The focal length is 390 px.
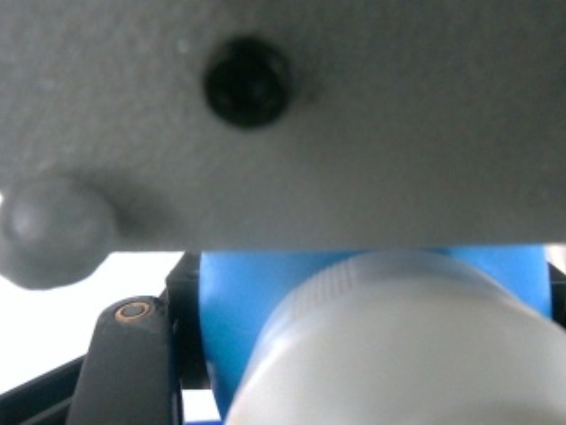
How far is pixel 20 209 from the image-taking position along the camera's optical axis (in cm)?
4.7

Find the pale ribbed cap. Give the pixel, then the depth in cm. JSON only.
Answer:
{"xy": [430, 353], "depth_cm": 5.1}

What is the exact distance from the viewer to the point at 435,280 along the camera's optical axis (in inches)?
2.42

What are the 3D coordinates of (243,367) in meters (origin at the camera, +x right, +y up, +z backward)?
(-0.008, -0.031, -0.078)

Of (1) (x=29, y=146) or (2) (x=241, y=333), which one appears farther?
(2) (x=241, y=333)

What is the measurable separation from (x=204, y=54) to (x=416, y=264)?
47 mm

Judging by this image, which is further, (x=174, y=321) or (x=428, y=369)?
(x=174, y=321)

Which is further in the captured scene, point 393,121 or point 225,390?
point 225,390

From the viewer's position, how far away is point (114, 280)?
0.316 metres

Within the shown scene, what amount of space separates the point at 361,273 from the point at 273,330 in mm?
18

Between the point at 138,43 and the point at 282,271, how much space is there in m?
0.044

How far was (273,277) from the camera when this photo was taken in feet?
0.240

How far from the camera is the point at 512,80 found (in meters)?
0.042

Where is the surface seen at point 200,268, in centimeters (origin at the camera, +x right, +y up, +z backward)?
(-1.8, -1.2, -8.5)

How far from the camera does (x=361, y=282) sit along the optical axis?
0.209 feet

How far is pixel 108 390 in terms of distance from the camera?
66 millimetres

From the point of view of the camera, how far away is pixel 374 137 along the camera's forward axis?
0.044 meters
